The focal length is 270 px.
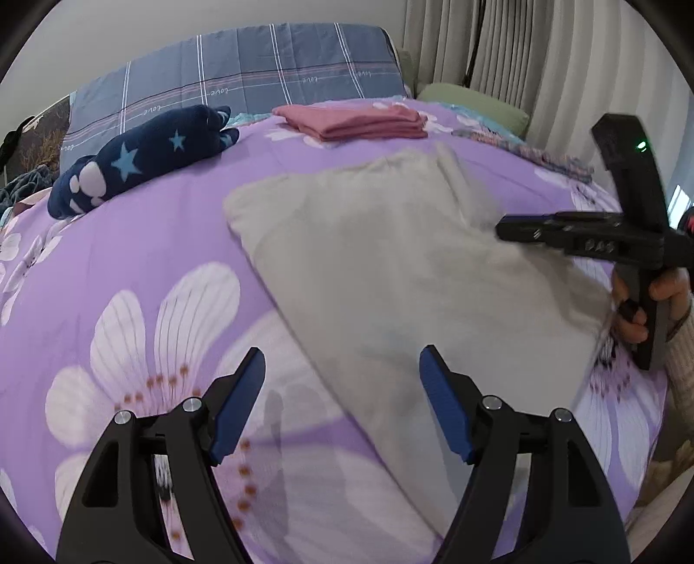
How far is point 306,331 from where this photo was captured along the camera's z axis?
5.48 inches

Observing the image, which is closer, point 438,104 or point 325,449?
point 325,449

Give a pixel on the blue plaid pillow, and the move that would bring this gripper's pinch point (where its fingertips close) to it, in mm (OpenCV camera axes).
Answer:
(243, 69), offset (-380, -830, 583)

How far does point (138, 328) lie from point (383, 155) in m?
0.321

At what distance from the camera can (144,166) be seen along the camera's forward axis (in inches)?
10.62

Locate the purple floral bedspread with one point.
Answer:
(130, 243)

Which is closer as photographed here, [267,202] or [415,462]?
[415,462]

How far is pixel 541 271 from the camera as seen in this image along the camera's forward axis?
17.5cm

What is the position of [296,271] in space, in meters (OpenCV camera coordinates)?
(-0.030, -0.006, 0.168)

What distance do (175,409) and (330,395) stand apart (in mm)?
78

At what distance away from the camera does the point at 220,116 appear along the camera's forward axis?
34.0 cm

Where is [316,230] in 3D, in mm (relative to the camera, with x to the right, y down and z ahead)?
(-21, -39, 201)

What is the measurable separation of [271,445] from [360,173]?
0.261 meters

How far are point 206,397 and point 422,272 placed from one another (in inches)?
6.02

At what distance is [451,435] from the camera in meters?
0.073

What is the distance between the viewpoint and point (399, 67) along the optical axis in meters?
0.989

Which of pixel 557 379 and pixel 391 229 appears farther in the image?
pixel 391 229

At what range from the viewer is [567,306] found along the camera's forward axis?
15.7 cm

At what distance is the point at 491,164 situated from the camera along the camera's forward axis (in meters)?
0.315
